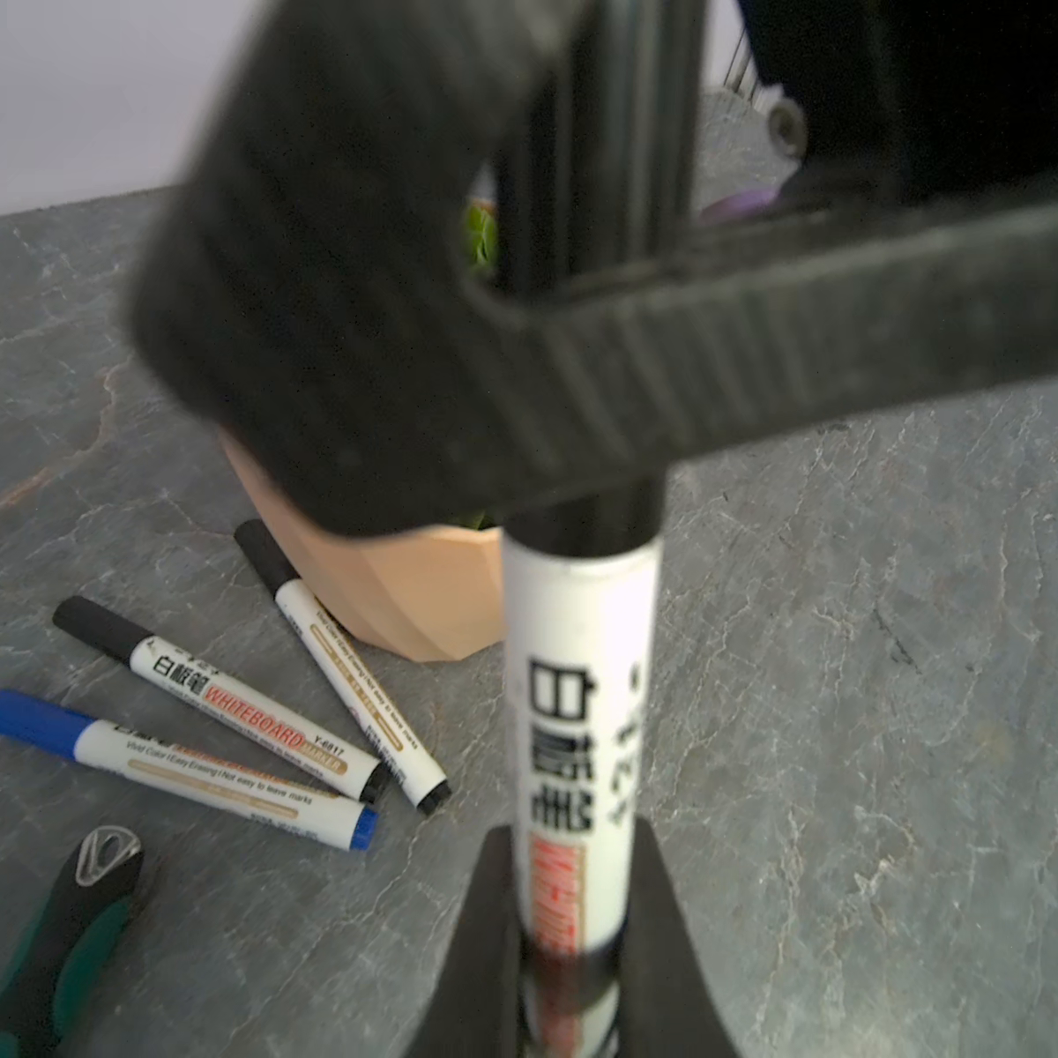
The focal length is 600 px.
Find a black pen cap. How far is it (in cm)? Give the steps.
Pixel: (81, 619)
Edge pixels: (58, 605), (135, 647)
Size in pixels = √((135 - 58)² + (647 - 605)²) = 88 px
Physical size ≈ 3.3 cm
Depth = focal length · physical size / size in pixels = 600 · 3.3 / 88 = 22.5 cm
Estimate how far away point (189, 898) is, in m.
0.196
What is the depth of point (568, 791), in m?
0.062
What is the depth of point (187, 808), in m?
0.208
